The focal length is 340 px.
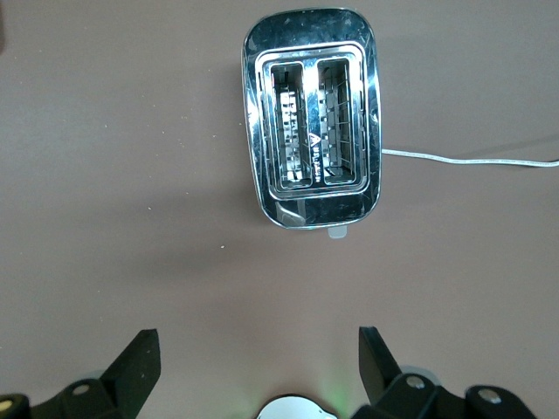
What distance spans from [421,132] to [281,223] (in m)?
0.314

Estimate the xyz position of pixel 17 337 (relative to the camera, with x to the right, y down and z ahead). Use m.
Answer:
(-0.512, 0.245, 0.649)

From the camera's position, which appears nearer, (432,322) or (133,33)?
(133,33)

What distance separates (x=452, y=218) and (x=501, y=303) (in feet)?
0.655

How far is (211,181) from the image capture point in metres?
0.582

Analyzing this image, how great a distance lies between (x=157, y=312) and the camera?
63.8 centimetres

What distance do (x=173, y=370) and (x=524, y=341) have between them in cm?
69.0

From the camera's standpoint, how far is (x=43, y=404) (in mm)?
107

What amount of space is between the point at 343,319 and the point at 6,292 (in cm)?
63.5

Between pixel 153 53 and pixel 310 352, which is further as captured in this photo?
pixel 310 352

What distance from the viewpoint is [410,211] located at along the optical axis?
23.35 inches

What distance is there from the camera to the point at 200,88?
549mm

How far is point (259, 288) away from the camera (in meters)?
0.627

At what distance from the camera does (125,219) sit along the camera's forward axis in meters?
0.595

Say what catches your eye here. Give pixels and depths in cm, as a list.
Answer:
- toaster (313,117): 38.2 cm

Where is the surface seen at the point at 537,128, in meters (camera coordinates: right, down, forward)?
(0.428, -0.137, 0.559)

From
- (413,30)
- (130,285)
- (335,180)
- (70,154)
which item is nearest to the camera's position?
(335,180)

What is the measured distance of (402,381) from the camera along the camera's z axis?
10.5 cm
